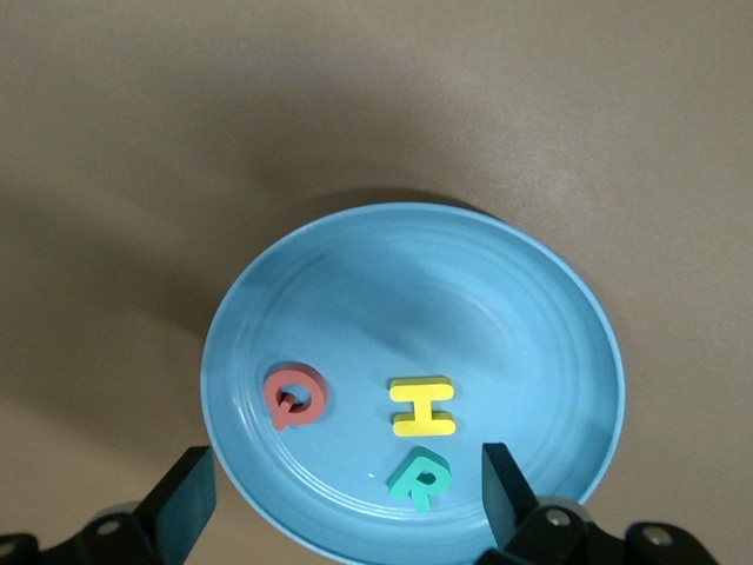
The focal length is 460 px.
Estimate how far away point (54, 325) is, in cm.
24.1
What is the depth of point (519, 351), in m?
0.223
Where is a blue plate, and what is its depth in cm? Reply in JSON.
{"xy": [374, 294], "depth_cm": 22.0}
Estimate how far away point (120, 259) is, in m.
0.228
